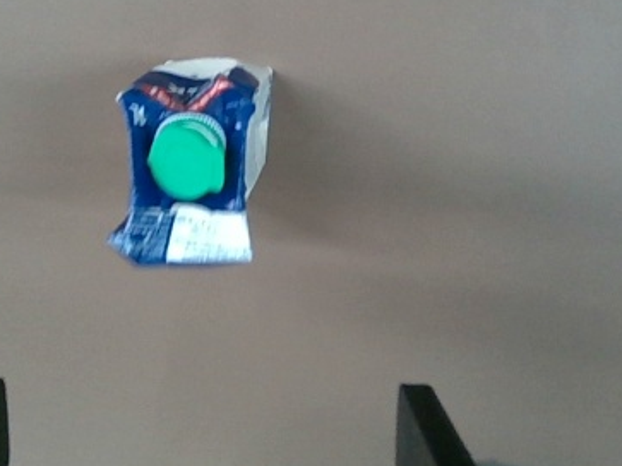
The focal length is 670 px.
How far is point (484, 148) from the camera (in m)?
0.463
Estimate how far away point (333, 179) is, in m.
0.472
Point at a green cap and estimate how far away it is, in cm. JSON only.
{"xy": [185, 160], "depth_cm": 27.2}
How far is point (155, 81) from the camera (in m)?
0.320
